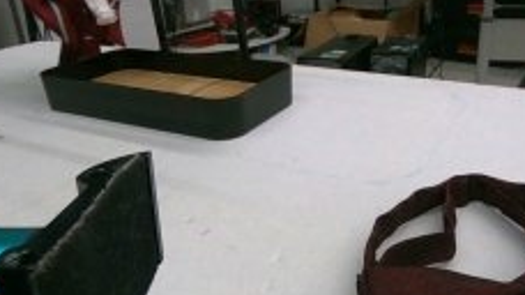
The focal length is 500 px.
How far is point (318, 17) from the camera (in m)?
2.738
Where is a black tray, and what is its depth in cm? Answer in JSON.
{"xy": [217, 118], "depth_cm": 33.6}
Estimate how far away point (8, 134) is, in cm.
37.2
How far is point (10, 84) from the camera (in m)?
0.500
